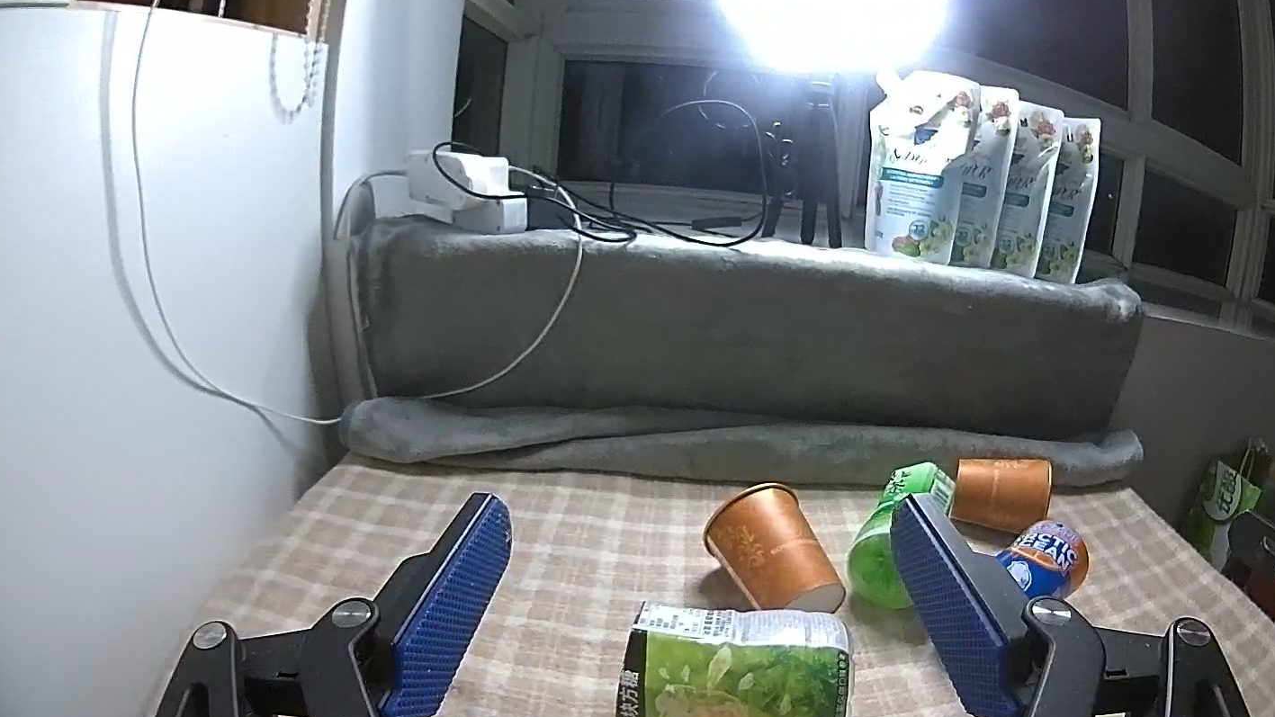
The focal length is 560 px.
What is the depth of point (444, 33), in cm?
61.2
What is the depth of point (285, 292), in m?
0.40
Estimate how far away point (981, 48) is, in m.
1.08
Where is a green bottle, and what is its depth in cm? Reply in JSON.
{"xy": [874, 577], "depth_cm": 33.5}
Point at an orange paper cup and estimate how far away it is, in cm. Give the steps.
Location: (758, 536)
Edge pixels: (733, 579), (815, 537)
Span in the image = √((815 - 733)² + (579 - 537)²) = 92 px
Real span ≈ 5.7 cm
Distance from the camera = focal length · real span / span in the image = 560 · 5.7 / 92 = 34.7 cm
